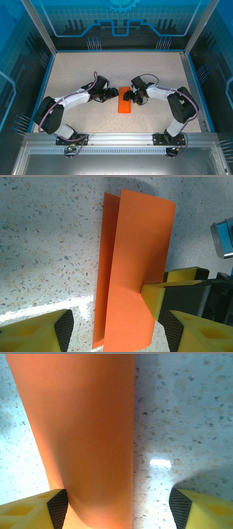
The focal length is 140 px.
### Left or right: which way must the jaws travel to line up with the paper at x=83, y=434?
left

